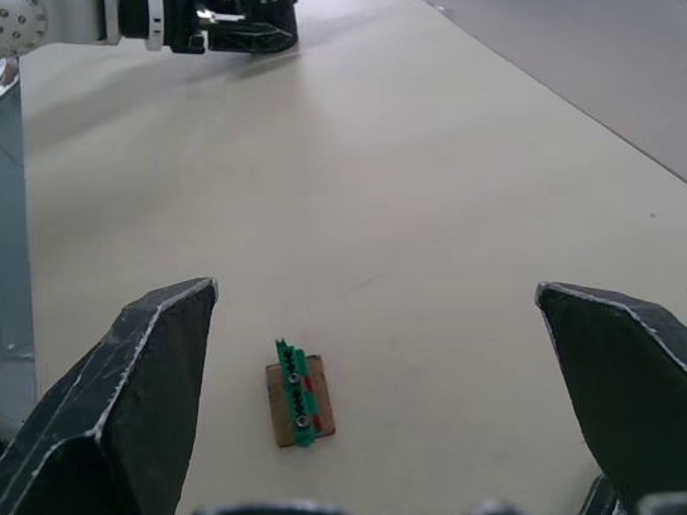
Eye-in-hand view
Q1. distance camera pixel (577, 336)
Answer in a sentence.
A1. Relative to the camera, pixel (577, 336) sits at a depth of 8.9 cm.

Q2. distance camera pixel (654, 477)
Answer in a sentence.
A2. Relative to the camera, pixel (654, 477) sits at a depth of 7.1 cm.

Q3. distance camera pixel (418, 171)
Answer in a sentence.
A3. Relative to the camera, pixel (418, 171) sits at a depth of 31.9 cm.

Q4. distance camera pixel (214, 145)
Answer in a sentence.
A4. Relative to the camera, pixel (214, 145) sits at a depth of 35.7 cm.

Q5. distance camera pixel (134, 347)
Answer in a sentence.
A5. Relative to the camera, pixel (134, 347) sits at a depth of 6.7 cm.

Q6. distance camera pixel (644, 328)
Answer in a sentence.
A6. Relative to the camera, pixel (644, 328) sits at a depth of 7.1 cm.

